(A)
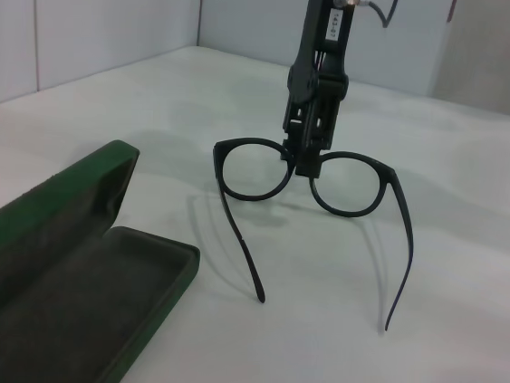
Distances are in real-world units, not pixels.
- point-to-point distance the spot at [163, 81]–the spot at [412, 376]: 52 cm
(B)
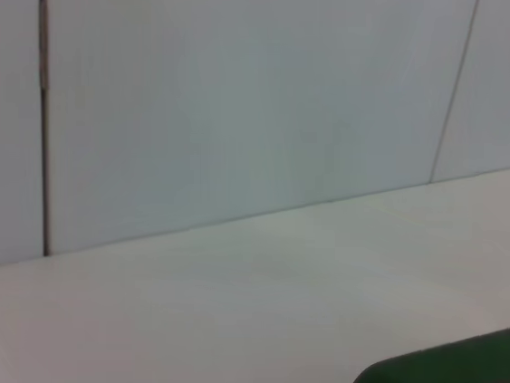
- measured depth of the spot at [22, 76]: 30 cm
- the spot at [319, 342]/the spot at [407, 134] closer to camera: the spot at [319, 342]
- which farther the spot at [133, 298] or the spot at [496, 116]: the spot at [496, 116]
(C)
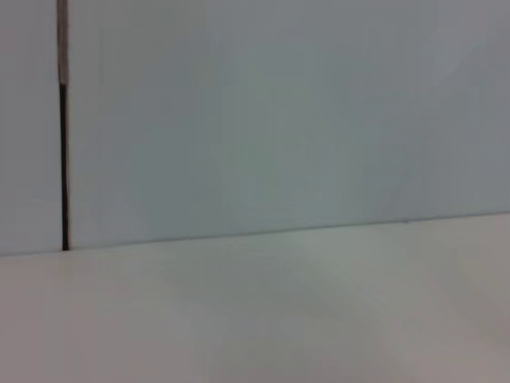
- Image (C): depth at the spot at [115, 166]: 32 cm
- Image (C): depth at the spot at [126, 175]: 33 cm
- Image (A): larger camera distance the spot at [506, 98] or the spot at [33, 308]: the spot at [506, 98]
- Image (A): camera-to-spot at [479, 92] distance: 84 cm
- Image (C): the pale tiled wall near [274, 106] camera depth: 34 cm
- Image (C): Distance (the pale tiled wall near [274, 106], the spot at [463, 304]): 17 cm
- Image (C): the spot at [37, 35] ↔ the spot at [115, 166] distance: 8 cm
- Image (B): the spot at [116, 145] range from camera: 35 cm
